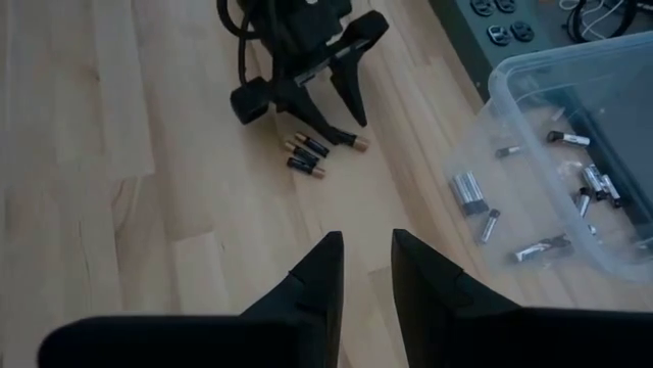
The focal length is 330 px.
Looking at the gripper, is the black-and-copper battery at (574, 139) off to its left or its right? right
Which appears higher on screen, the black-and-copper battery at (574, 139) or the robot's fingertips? the black-and-copper battery at (574, 139)
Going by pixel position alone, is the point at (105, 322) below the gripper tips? yes
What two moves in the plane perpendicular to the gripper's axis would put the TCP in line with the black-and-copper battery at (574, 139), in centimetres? 30.6 to the right; 3.8 down
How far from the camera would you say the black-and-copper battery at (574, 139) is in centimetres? 42.4
